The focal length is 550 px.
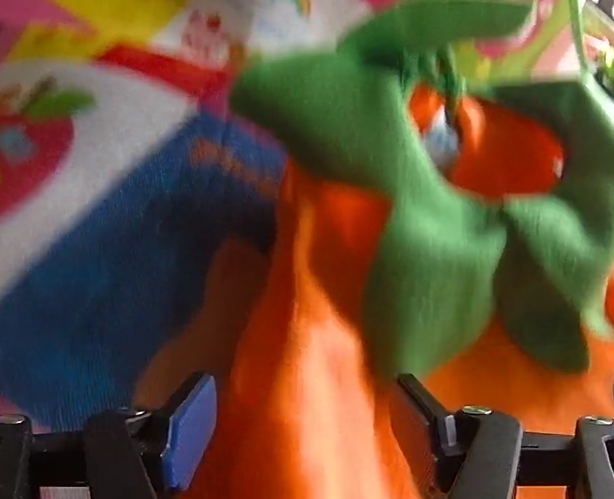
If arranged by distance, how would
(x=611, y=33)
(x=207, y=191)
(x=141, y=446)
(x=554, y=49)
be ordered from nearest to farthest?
(x=141, y=446) < (x=207, y=191) < (x=554, y=49) < (x=611, y=33)

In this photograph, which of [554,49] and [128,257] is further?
[554,49]

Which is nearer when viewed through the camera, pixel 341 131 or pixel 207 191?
pixel 341 131

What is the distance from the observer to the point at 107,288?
0.215 metres

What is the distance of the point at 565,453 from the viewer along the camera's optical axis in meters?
0.088

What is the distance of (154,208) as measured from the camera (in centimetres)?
24.8

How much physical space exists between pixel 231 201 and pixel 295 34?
33.2 centimetres

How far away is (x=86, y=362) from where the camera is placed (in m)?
0.193

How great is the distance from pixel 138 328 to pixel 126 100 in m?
0.147

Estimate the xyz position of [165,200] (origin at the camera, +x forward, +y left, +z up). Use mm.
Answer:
(253, 66, 23)

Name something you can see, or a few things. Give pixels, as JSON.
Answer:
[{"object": "orange costume", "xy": [322, 430]}]

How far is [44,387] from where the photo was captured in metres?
0.181

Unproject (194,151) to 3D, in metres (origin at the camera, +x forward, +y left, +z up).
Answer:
(0.278, 0.058, 0.050)

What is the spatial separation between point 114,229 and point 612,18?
2924 millimetres

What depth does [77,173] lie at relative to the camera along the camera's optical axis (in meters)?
0.251

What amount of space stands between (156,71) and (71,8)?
0.959 ft

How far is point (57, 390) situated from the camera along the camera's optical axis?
18.2 cm

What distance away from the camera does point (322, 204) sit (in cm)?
21.8
